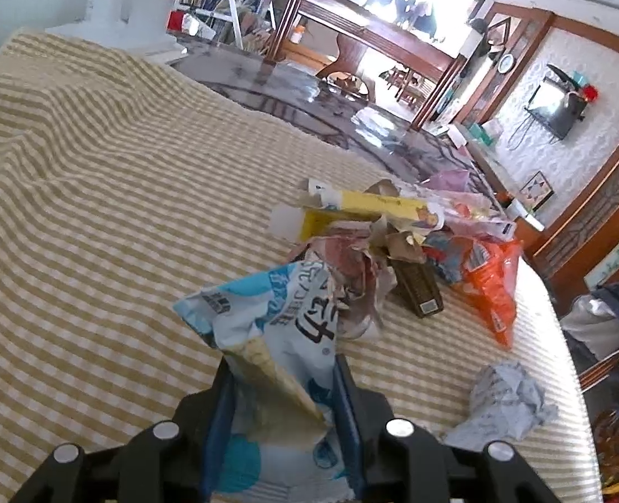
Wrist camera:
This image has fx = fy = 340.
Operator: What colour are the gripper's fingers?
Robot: The gripper's fingers are black.
Operator: Tell me if the point at (365, 208) is farther away than the checked tablecloth at (65, 208). Reply YES or NO.
Robot: YES
Operator: Now find how far the crumpled bluish paper at (504, 403) is from the point at (365, 208). Round it.
Robot: 0.16 m
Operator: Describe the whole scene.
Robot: A black gripper holds a crumpled wrapper over a table partly covered with a checked cloth. A pile of used packaging and a crumpled piece of paper lie on the cloth. Behind the table are a wooden chair, a pale wall and wooden door frames.
Operator: Calculate the distance from the checked tablecloth at (65, 208) to the spot at pixel (377, 19). Round it.
Robot: 0.72 m
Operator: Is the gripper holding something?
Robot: Yes, it is.
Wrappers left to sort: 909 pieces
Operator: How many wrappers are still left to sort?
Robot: 909 pieces
